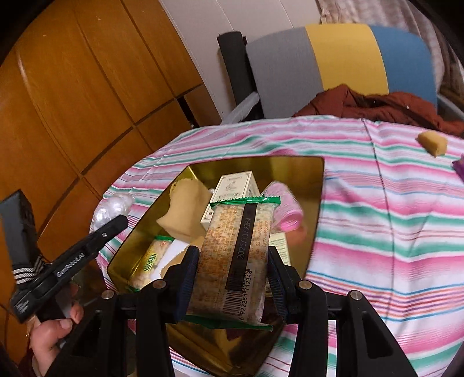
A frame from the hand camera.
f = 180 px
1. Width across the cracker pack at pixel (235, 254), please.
1.8 in
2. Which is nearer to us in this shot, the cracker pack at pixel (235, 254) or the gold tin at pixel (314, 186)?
the cracker pack
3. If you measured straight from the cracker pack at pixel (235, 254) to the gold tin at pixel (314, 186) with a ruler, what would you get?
7.5 in
